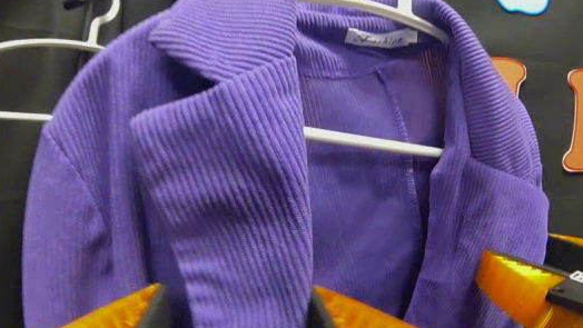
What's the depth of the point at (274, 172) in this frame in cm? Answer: 13.7
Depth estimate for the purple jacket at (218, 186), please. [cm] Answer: 13.9
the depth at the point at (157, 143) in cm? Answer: 13.7
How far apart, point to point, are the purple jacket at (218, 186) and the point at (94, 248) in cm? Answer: 7.8
